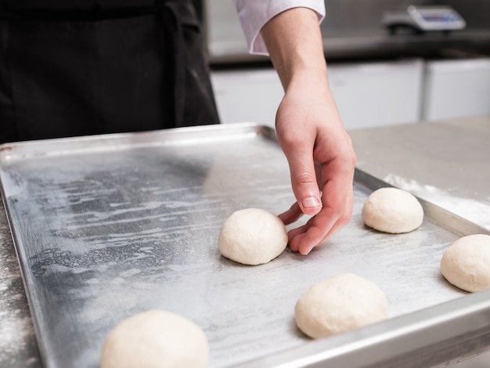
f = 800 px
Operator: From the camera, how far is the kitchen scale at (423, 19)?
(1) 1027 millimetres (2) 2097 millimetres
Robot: 2
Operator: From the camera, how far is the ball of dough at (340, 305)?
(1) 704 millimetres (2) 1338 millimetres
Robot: 1
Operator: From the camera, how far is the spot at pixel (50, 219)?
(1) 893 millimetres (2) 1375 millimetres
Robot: 1
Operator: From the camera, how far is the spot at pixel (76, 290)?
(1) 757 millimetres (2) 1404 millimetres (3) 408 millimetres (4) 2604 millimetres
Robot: 1
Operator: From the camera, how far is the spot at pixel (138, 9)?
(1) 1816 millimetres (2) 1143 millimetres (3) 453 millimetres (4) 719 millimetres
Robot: 2
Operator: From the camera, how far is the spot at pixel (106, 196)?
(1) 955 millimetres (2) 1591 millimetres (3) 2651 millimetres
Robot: 1
